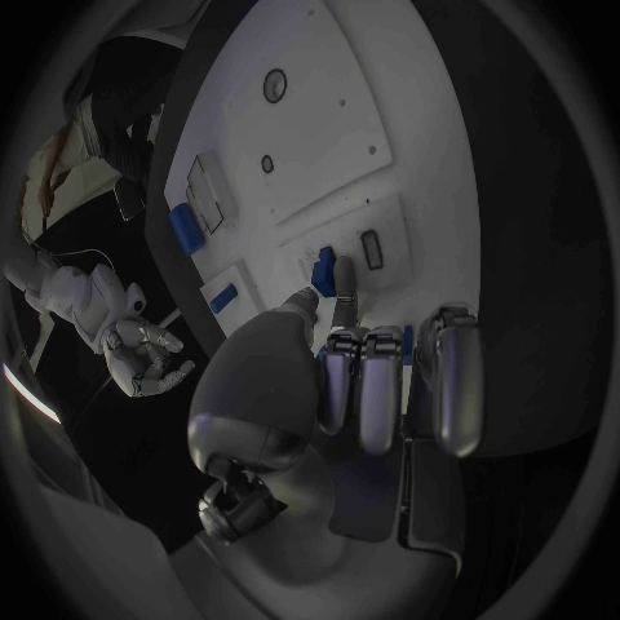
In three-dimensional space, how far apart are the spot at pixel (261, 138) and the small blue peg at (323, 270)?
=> 10.3 cm
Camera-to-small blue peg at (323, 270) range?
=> 12.3 cm
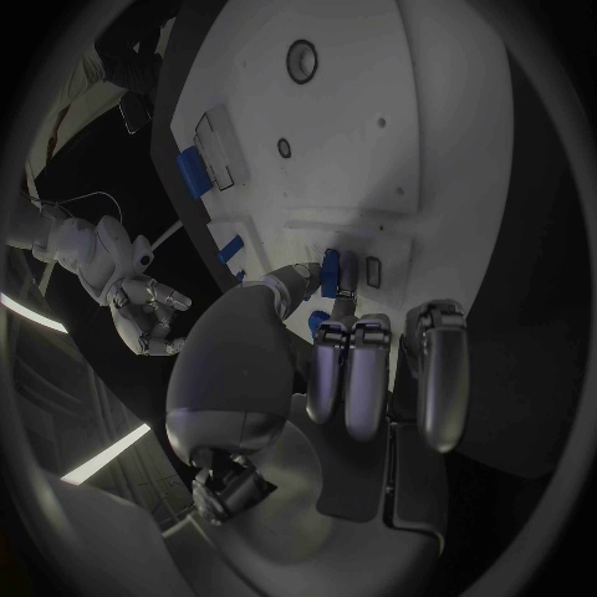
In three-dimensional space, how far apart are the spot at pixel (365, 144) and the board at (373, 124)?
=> 1.1 cm
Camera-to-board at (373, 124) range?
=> 6.4 cm
